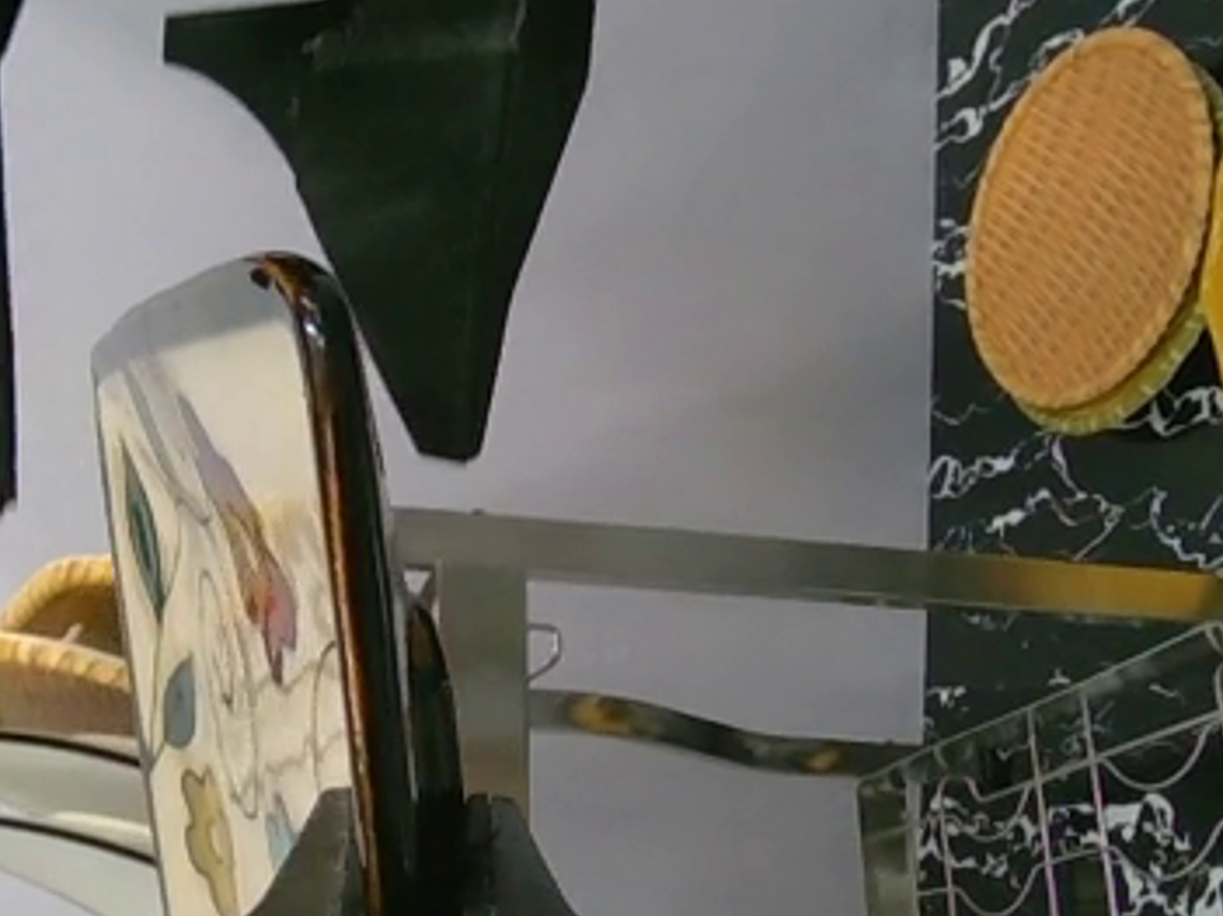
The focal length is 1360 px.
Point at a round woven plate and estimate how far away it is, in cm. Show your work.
Position in the image: (1099, 224)
Opposite edges: (1060, 431), (1116, 30)
Span in pixels = √((1116 − 1060)² + (431 − 30)²) = 405 px
True span ≈ 18.9 cm
Distance from the camera = focal length × true span / span in pixels = 1360 × 18.9 / 405 = 63.5 cm
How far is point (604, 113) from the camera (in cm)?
82.0
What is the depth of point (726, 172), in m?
0.834
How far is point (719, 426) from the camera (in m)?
0.820
